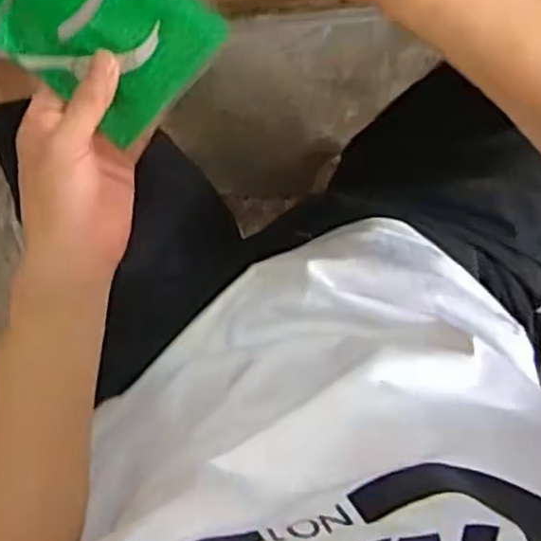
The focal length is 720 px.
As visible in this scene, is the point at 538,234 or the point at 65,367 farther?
the point at 538,234

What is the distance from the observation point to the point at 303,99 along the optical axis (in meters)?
1.146

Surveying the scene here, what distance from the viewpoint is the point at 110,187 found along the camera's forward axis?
424mm

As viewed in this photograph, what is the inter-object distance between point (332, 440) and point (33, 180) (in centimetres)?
22.7

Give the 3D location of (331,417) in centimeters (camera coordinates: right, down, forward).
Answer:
(3.4, 8.5, 43.3)

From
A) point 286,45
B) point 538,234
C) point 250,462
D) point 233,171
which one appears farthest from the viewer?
point 233,171

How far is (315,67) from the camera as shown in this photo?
44.31 inches

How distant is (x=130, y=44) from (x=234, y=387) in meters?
0.231

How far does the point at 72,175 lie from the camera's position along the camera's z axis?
0.400 m

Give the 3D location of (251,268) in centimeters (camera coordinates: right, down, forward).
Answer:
(-1.6, -0.2, 55.3)

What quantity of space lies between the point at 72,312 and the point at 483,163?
390 mm

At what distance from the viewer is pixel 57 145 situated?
1.300ft

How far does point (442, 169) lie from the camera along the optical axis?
656 mm

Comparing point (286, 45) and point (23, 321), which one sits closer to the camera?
point (23, 321)

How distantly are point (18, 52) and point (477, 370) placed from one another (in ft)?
1.177

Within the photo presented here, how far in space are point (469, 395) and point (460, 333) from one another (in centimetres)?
4.2

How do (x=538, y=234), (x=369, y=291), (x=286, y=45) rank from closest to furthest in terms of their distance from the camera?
(x=369, y=291) → (x=538, y=234) → (x=286, y=45)

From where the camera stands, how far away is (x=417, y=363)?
1.659ft

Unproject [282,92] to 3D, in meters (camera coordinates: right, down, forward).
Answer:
(0.018, -0.294, 1.173)

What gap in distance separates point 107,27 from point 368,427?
0.271m

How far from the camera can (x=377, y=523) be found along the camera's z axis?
0.346 m

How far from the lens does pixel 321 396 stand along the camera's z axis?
446 mm

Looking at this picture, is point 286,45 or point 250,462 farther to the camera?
point 286,45
